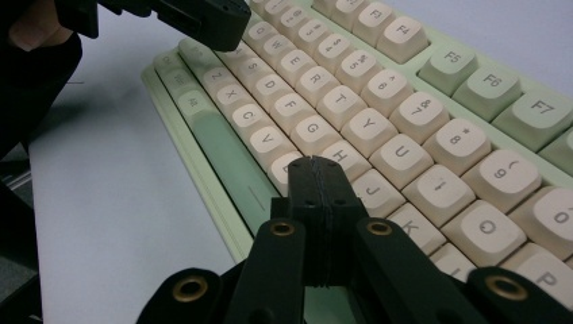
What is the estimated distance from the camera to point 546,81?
15.2 cm

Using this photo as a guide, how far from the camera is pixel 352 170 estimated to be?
0.379 ft

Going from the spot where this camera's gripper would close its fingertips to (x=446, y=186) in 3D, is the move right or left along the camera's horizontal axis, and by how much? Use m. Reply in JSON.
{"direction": "right", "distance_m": 0.048}

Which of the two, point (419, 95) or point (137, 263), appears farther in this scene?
point (137, 263)

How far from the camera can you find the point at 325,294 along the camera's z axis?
0.270ft

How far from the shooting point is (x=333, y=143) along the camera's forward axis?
12.4cm

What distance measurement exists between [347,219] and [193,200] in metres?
0.11

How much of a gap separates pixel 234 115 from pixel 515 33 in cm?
17.4

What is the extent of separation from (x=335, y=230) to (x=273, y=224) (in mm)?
16

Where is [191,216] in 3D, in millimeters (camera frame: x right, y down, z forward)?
(-49, 29, 153)

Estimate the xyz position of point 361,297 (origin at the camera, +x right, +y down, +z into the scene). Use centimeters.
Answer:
(1.7, 3.1, 6.7)

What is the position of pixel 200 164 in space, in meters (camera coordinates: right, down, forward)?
(-0.041, 0.001, 0.141)

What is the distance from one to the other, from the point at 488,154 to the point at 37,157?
264mm

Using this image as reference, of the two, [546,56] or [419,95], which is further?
[546,56]

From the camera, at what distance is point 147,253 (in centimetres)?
14.7

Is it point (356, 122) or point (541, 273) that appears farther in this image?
point (356, 122)

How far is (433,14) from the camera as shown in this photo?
198 millimetres

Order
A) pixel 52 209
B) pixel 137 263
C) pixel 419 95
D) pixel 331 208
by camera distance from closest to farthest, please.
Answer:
pixel 331 208 < pixel 419 95 < pixel 137 263 < pixel 52 209

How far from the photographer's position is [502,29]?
178 mm

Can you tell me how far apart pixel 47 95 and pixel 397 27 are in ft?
0.70

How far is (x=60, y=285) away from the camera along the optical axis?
0.483 ft

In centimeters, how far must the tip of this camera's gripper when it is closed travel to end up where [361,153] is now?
2.7

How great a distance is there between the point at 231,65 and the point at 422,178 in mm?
118

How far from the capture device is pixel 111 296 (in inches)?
5.47

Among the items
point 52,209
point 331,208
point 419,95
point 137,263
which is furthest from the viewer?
point 52,209

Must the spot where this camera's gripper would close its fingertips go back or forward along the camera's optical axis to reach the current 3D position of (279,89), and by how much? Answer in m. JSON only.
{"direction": "forward", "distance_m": 0.034}

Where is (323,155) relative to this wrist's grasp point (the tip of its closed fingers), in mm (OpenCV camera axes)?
(7, -9, 8)
